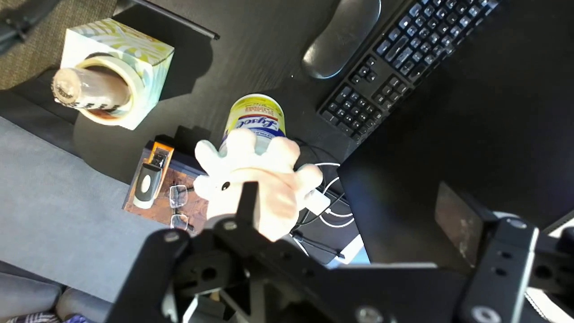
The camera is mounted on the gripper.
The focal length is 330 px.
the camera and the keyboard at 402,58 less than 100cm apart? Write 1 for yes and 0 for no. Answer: 1
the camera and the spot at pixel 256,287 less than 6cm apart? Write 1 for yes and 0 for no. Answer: 0
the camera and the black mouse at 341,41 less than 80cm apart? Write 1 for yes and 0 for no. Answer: 1
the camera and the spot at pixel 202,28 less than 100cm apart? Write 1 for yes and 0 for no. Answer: 1
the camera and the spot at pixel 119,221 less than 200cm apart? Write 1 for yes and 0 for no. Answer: 1
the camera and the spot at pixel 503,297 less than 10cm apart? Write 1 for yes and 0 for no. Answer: 1
